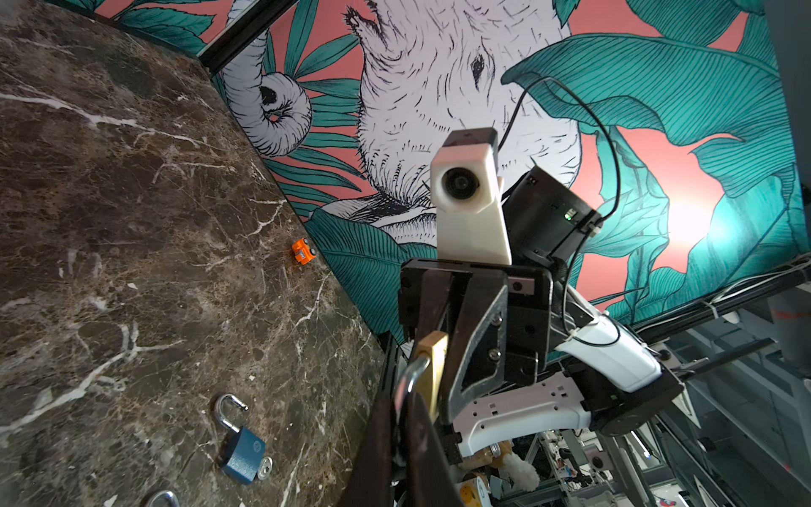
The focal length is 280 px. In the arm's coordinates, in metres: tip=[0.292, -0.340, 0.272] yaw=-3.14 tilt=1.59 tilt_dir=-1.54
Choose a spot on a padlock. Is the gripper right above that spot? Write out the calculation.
Padlock: at (246, 446)
Where the gripper would land: below the image
Error right in the image ≈ 0.091 m
Error up in the image ≈ 0.123 m
Image right, in the arm's axes = (cos(yaw), sin(yaw)) = (cos(-3.14), sin(-3.14)) = (-1.000, -0.002)
Image up, in the arm's axes = (-sin(yaw), cos(yaw)) = (0.002, -1.000)
Move = error right × image right + error up × image up = 0.091 × (-1.000, -0.002) + 0.123 × (0.002, -1.000) = (-0.091, -0.123) m
Goal = tip + move = (0.292, -0.340) + (-0.091, -0.123) = (0.201, -0.463) m
Distance to move = √((-0.091)² + (-0.123)²) = 0.153 m
Lined up (within 0.02 m)? 0.153 ≥ 0.02, so no
